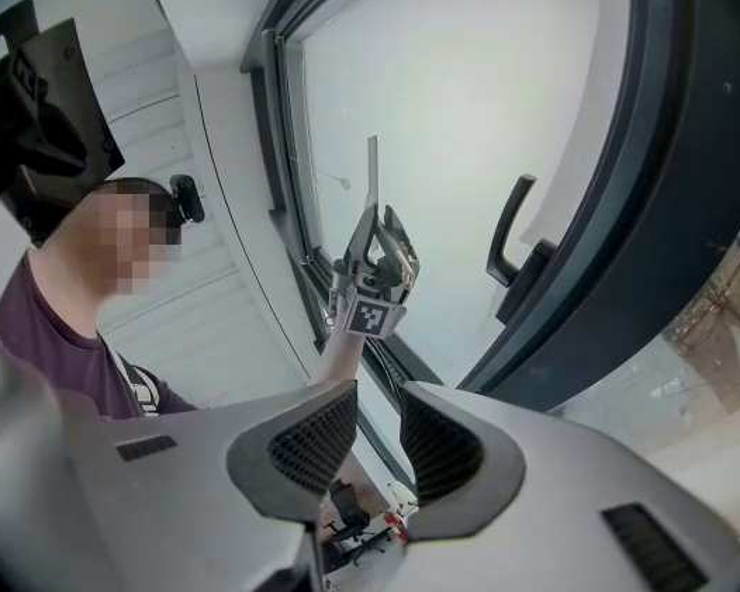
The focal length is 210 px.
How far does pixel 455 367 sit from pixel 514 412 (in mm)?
423

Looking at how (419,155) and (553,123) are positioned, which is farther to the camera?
(419,155)

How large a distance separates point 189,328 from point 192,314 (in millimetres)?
170

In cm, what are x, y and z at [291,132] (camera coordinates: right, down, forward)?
(-23.8, -47.5, 51.1)

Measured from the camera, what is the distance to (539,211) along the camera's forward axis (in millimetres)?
185

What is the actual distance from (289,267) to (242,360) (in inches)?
54.10

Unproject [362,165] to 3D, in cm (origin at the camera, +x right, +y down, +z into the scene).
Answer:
(-2.0, -29.2, 42.6)

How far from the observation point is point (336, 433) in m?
0.096

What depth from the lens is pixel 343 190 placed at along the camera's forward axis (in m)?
0.544

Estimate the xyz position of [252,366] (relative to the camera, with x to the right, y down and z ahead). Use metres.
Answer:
(-1.408, 0.855, 2.365)

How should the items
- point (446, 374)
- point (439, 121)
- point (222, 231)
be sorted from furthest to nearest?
point (222, 231) > point (446, 374) > point (439, 121)

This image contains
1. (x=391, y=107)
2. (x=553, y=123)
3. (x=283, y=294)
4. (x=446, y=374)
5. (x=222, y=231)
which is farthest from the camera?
(x=283, y=294)

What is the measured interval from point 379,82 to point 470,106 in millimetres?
197

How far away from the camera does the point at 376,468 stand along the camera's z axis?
1.912 metres

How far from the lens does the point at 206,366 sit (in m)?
1.991

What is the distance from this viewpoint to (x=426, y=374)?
21.07 inches

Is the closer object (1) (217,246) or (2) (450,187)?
(2) (450,187)

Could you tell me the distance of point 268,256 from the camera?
153.6 cm

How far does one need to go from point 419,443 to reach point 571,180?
0.258 metres

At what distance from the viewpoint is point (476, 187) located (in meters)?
0.242

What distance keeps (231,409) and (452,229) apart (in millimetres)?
336

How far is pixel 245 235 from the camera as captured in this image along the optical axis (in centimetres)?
135.2

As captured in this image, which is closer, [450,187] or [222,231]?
[450,187]
